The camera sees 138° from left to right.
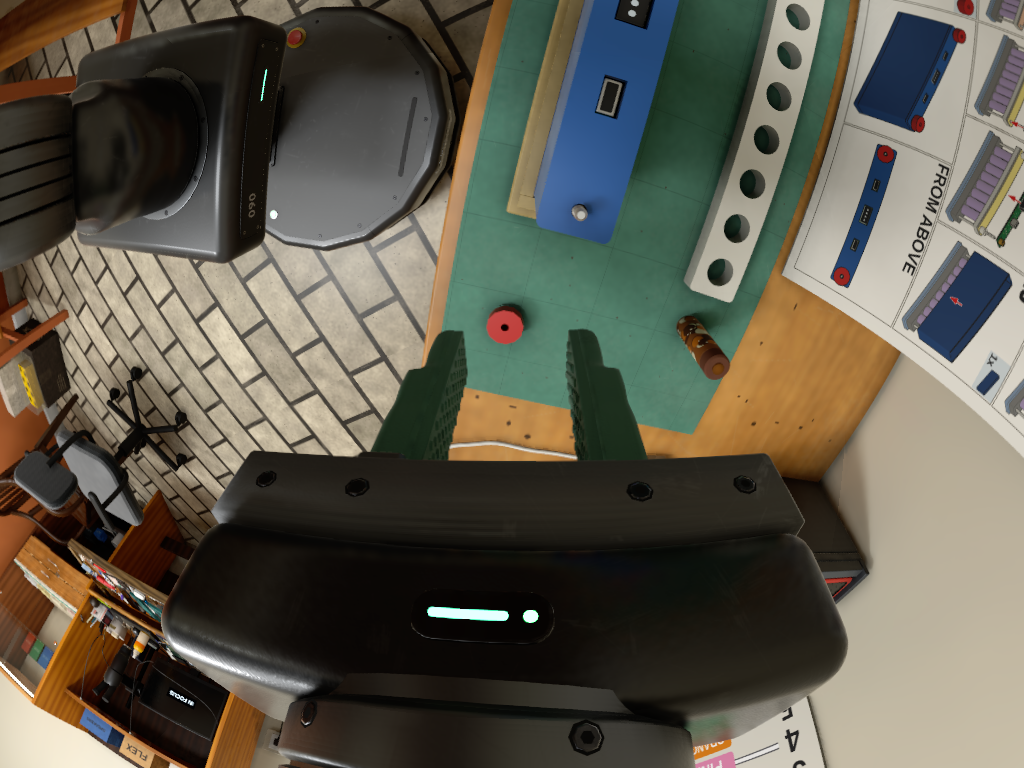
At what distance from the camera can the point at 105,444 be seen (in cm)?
163.3

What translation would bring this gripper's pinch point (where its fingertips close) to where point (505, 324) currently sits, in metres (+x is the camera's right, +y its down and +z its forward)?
(-0.006, -0.031, 0.141)

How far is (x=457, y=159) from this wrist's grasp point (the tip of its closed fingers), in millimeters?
161

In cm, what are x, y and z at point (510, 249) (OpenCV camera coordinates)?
(-0.1, -9.0, 27.6)

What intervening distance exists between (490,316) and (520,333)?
0.94 inches

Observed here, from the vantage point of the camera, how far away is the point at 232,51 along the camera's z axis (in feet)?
0.787

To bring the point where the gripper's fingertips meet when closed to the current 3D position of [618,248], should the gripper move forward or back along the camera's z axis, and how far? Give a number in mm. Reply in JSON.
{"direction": "forward", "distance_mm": 108}

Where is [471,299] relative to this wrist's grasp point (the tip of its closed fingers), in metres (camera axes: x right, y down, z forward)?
(-0.030, -0.048, 0.133)

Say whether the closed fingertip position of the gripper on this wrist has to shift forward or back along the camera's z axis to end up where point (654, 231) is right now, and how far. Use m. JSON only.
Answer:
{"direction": "forward", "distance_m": 0.100}

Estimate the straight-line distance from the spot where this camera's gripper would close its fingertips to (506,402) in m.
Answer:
0.184

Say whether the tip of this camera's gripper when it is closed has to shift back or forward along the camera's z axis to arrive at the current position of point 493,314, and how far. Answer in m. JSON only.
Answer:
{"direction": "forward", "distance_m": 0.124}

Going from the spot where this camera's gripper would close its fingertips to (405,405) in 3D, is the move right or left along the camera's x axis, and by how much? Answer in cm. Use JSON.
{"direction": "left", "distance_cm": 3.2}

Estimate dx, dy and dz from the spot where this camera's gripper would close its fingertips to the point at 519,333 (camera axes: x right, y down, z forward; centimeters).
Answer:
(0.4, -2.3, 13.1)

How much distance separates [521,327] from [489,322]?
0.88 inches

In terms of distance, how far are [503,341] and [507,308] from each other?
0.024 meters

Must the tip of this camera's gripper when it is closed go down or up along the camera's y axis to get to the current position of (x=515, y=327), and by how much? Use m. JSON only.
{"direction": "up", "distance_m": 0.027}

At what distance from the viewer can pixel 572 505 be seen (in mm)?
68

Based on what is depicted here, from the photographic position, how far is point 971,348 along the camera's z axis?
0.148m

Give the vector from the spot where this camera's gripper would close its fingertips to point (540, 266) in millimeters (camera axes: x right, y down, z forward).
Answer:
(18, -68, 118)

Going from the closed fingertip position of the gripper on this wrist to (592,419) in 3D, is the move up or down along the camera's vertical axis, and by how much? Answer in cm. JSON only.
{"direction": "down", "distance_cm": 2.1}
